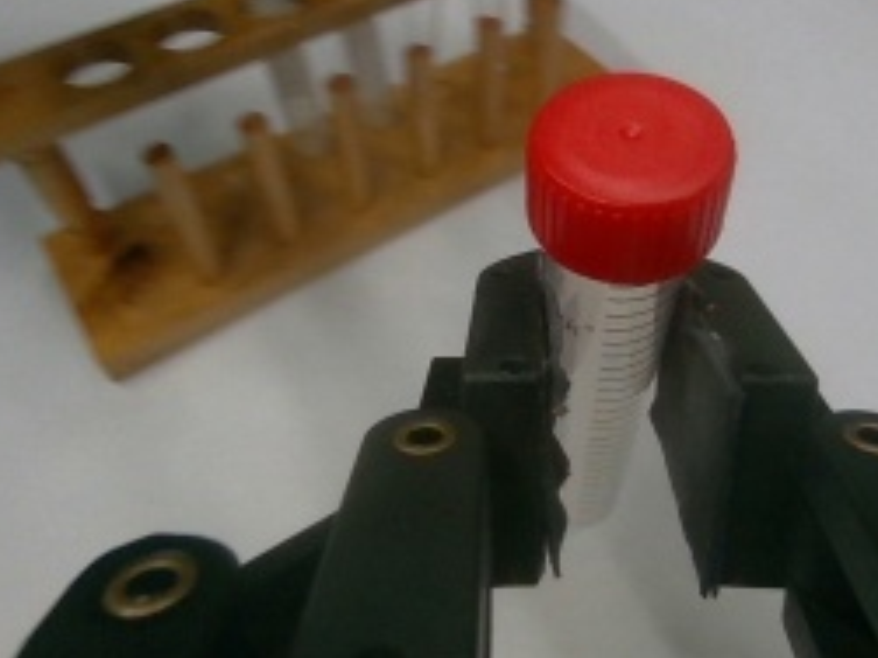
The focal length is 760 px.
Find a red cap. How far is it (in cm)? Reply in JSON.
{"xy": [631, 152], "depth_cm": 6.7}
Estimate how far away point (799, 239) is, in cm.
30.8
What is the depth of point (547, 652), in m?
0.211
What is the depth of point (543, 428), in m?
0.077
